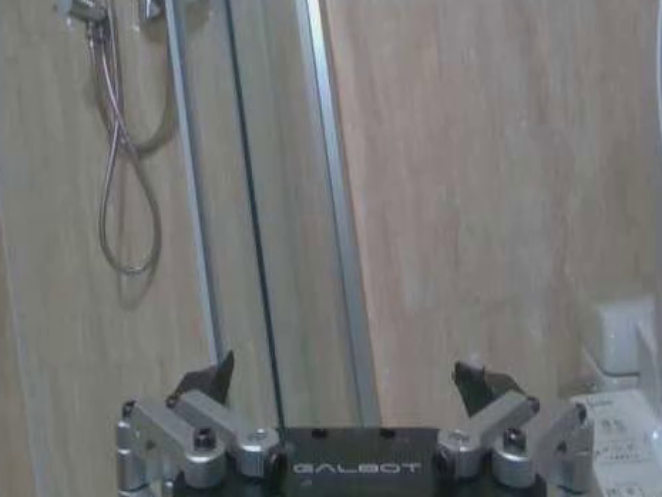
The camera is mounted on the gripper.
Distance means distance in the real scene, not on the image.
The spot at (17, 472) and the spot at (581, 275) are 124.1 centimeters apart.
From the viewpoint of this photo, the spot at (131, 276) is 101.2 centimeters away.
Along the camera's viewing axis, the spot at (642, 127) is 77.0 centimeters out.
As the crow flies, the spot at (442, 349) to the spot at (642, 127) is 43.8 centimeters.
